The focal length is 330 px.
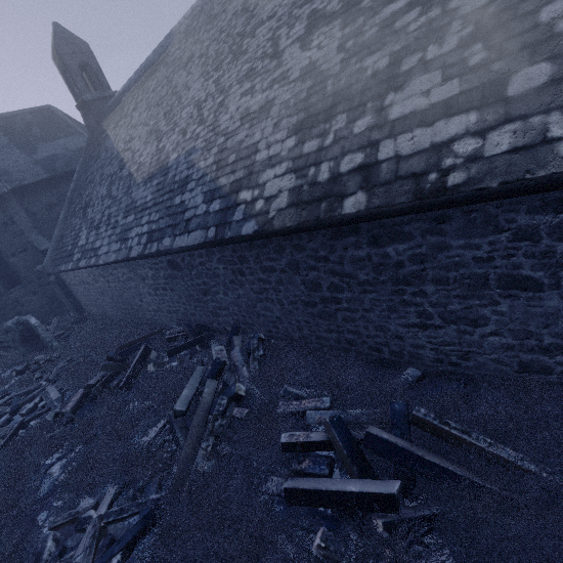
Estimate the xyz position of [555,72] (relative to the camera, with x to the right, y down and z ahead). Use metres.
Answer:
(2.48, -1.89, 3.17)

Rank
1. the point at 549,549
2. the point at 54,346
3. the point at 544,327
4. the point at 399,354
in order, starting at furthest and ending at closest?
the point at 54,346 > the point at 399,354 > the point at 544,327 > the point at 549,549

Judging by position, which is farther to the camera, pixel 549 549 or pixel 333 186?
pixel 333 186

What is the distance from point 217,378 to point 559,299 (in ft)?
17.2

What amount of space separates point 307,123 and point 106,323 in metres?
11.8

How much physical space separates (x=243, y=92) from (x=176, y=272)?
4.41m

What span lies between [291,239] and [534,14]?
3597 millimetres

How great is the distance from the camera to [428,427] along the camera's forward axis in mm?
3800

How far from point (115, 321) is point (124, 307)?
1.39 meters

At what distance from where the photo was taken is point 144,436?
622cm

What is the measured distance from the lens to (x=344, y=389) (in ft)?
16.5

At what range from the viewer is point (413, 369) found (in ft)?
17.0

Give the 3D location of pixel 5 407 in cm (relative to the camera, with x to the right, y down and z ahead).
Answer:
(-871, 400, 983)

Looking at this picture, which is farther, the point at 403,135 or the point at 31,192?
the point at 31,192

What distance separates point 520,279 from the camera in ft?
12.0

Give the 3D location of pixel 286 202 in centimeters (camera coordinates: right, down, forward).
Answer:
(6, -123, 520)

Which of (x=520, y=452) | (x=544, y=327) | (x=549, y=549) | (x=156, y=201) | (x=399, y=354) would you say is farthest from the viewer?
(x=156, y=201)

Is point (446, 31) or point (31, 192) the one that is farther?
point (31, 192)

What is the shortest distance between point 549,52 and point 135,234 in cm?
908

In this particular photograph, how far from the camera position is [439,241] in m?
3.96

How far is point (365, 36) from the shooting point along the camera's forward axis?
5109 mm

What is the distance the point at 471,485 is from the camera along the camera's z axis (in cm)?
325

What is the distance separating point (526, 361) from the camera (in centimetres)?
406
